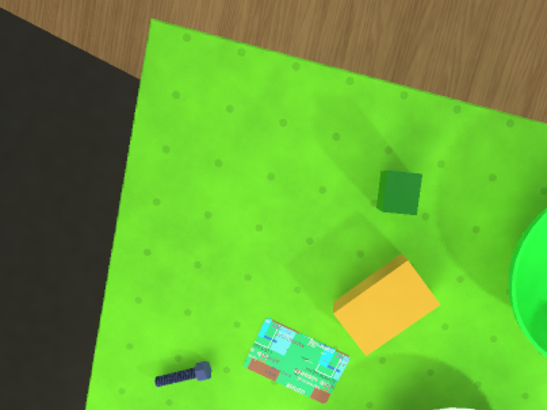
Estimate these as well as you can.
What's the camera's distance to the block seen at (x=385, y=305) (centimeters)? roughly 31.7 cm
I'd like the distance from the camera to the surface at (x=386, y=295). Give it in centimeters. roughly 31.6 cm
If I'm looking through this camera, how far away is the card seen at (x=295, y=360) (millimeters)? roughly 362 mm
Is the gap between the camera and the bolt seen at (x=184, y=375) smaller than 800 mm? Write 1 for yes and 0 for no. 1
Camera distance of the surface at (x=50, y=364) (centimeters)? roughly 81.9 cm
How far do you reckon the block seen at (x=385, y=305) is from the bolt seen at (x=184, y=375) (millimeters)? roughly 194 mm
